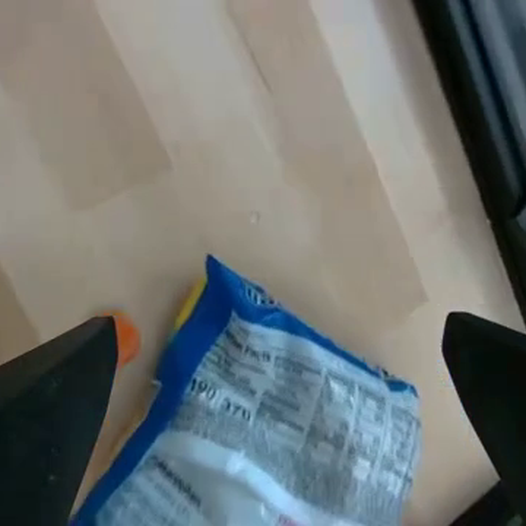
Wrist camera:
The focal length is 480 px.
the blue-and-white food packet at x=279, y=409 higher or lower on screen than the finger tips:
lower
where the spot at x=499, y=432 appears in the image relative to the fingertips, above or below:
below
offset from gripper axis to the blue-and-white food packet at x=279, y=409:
right by 0.2 centimetres and down by 6.0 centimetres
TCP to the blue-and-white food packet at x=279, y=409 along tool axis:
5.4 centimetres
